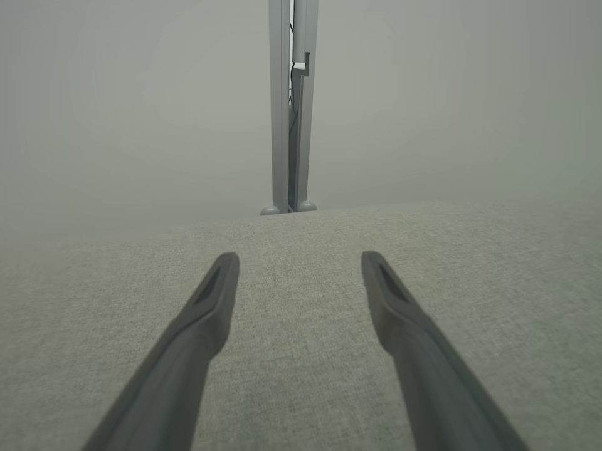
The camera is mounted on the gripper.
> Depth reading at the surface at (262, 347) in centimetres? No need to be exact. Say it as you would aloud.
Fifteen centimetres.
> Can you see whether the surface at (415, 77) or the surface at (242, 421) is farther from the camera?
The surface at (415, 77).
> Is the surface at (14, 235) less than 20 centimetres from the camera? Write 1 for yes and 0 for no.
0
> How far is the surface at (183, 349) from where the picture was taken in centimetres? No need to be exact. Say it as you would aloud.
Seven centimetres.
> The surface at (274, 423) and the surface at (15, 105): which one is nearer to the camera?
The surface at (274, 423).
